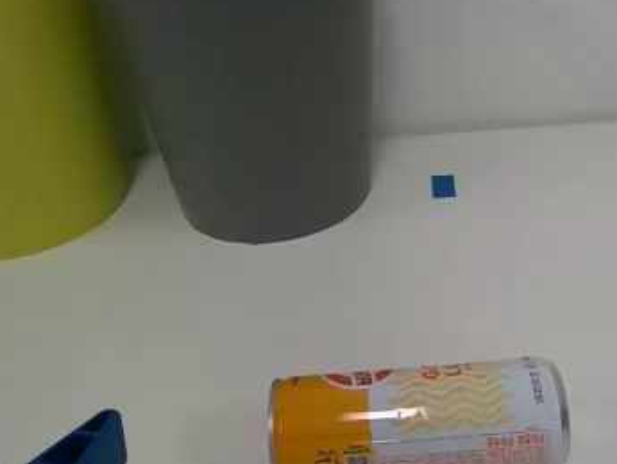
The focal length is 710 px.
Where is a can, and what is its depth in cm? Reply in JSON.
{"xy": [419, 425], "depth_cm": 31.0}
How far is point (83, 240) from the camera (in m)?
0.55
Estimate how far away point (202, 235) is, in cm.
54.2
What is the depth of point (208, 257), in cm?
51.6
